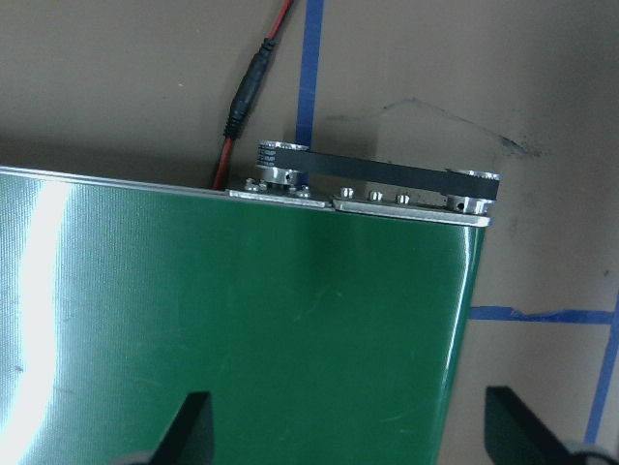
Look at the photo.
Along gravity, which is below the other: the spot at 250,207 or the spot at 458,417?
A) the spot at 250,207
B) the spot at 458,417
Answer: B
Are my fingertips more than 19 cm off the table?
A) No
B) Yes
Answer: A
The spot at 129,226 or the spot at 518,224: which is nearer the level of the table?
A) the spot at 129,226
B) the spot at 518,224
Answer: B
